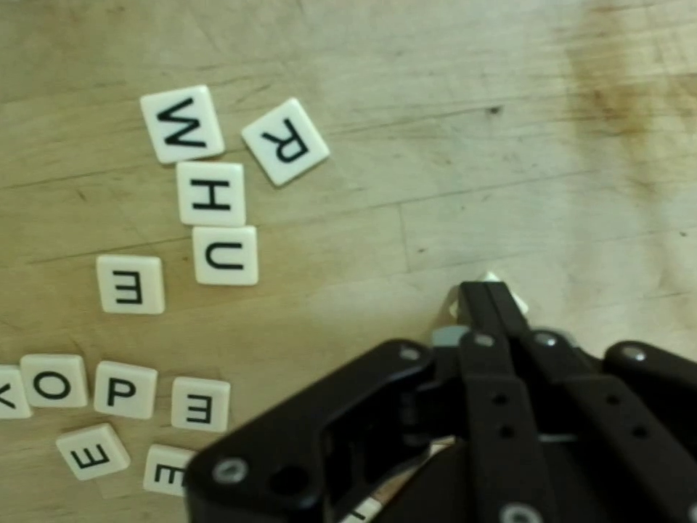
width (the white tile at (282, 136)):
1.9 cm.
